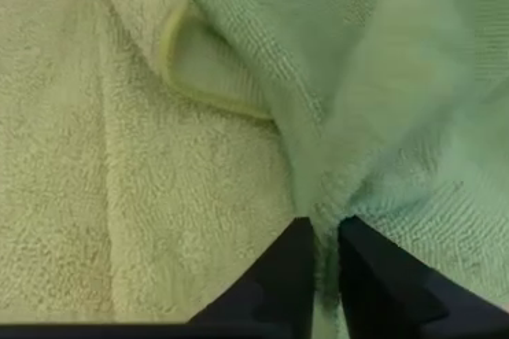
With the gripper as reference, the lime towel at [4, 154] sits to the left.
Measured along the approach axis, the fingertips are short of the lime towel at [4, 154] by 6 cm.
